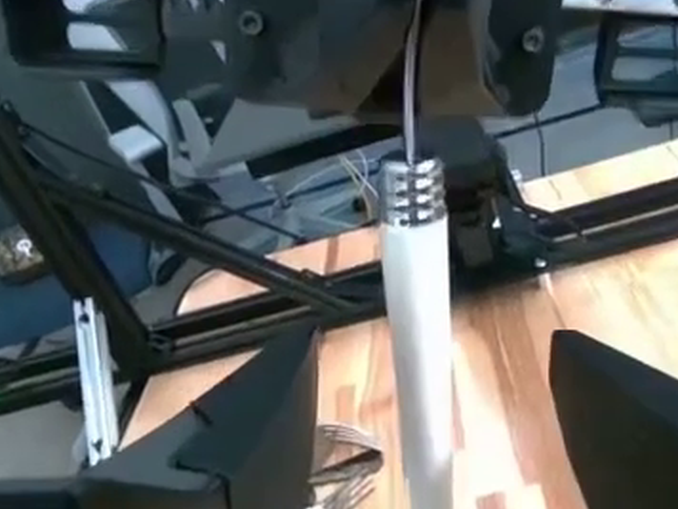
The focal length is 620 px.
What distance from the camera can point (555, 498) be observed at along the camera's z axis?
1.258 ft

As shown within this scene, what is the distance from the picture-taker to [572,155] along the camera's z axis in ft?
8.13

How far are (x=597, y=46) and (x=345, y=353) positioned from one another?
446 millimetres

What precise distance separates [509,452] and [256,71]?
0.36 meters

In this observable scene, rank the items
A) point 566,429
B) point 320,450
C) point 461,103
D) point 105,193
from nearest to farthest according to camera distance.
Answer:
point 566,429 → point 461,103 → point 320,450 → point 105,193

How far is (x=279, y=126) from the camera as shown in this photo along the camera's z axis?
1.01 metres

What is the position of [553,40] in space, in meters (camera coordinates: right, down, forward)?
(0.049, -0.049, 0.135)

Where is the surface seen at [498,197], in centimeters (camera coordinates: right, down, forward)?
(15.1, -5.4, 57.1)

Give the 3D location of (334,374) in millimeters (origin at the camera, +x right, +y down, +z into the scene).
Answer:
(-2, 108, 560)

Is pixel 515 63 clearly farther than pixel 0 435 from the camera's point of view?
No

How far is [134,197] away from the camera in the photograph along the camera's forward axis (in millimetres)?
568

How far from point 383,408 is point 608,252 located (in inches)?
10.04

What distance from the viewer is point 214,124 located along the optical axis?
2.16m

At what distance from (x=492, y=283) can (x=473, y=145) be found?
0.13 metres

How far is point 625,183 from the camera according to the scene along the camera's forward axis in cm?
63.4

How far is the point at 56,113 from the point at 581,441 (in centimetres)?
189.0

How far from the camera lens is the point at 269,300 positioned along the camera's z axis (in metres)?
0.66

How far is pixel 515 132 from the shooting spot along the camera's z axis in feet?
9.45

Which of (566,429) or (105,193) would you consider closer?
(566,429)

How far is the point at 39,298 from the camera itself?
1688mm

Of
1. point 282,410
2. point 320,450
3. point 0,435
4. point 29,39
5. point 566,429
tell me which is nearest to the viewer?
point 282,410

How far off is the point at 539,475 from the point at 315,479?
16.4cm

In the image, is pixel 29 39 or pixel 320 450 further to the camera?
pixel 320 450
